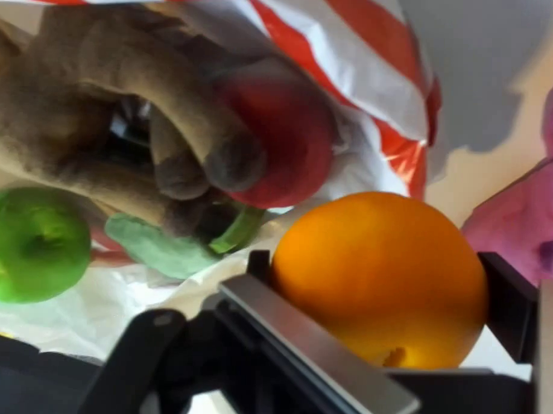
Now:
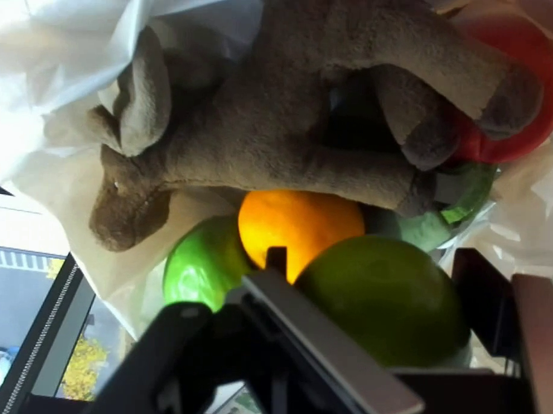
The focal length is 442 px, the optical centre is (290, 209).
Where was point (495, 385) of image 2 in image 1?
on the gripper
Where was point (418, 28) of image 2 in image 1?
[158, 73]
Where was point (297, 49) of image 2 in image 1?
[54, 59]
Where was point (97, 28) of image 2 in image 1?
out of view
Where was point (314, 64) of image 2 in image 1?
[68, 77]
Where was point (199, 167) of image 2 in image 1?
out of view
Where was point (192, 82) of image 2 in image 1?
out of view
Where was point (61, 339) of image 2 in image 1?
out of view
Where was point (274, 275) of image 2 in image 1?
on the gripper
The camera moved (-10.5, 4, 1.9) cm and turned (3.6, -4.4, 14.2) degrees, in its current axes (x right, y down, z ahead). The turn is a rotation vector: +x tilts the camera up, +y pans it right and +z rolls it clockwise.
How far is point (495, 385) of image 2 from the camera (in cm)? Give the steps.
Match in image 1: it moves with the camera, so can't triangulate
Depth ~ 9.1 cm
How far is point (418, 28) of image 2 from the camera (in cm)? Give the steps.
Match in image 1: (158, 73)
Lens distortion: small
Without the rotation = (158, 73) rotated by (-3.6, 4.4, -14.2) degrees = (171, 136)
Parallax in x = 171 - 418 = -247 px
Pixels from centre = 171 - 290 = -119 px
Depth = (focal length * move right - pixels from centre * move ahead) / parallax = (442 * (-10.5) - (-119) * 1.9) / (-247) = (-4641 - (-226.1)) / (-247) = -4414.9 / (-247) = 17.9 cm
